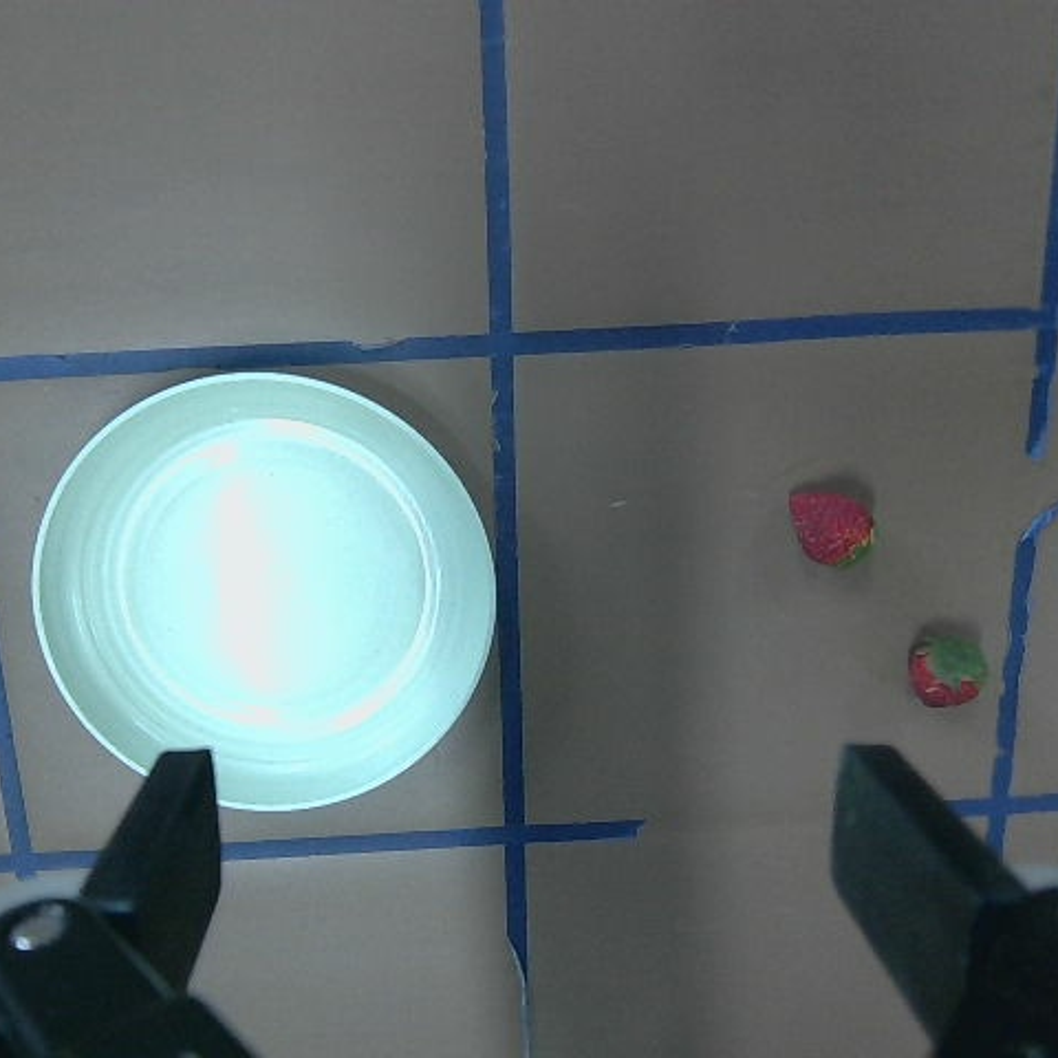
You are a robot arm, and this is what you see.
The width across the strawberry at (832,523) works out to 32 millimetres.
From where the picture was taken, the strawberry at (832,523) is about 444 millimetres away.
